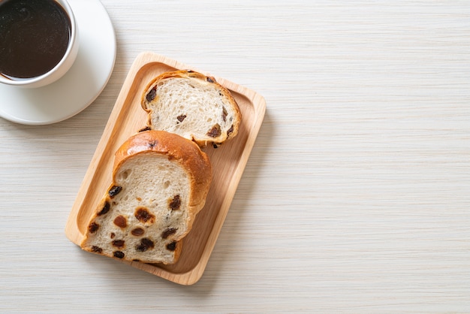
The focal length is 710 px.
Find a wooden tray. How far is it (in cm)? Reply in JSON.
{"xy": [218, 158], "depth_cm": 73.5}
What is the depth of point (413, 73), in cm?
76.7
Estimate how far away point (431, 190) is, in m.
0.765
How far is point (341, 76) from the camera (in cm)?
76.0
